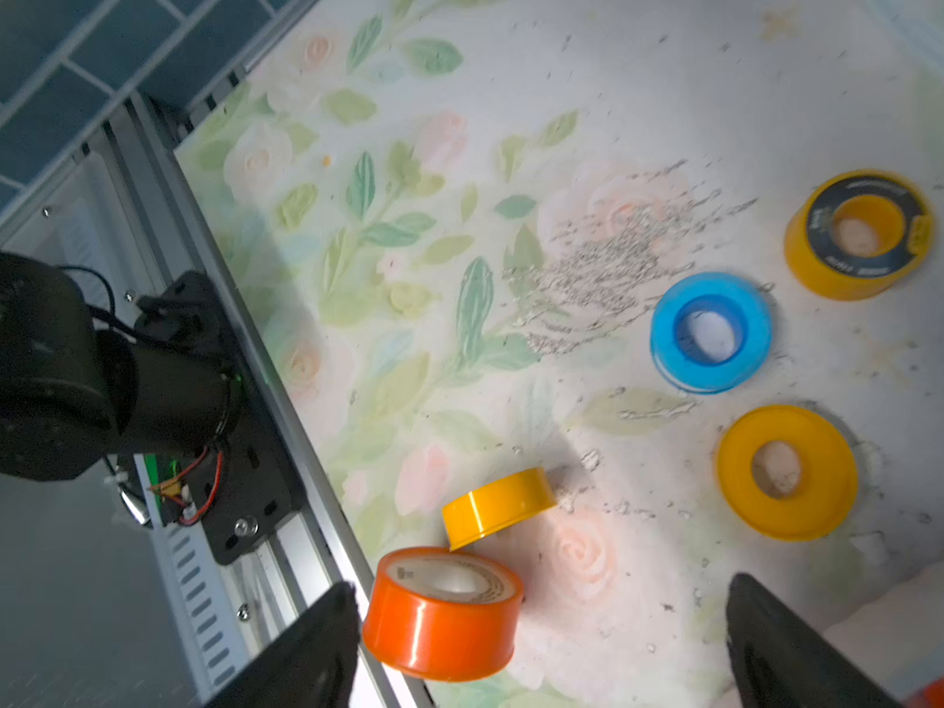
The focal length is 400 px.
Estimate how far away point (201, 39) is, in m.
0.351
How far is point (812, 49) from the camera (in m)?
0.224
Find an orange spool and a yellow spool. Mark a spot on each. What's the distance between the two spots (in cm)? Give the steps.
Orange spool: pixel (445, 600), depth ≈ 16.4 cm
Yellow spool: pixel (874, 200), depth ≈ 18.9 cm
Difference in the image plane ≈ 25.7 cm
Depth difference = 18.9 − 16.4 = 2.5 cm
Distance = √(difference in the image plane² + depth difference²) = √(25.7² + 2.5²) = 25.8 cm
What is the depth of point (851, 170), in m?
0.210
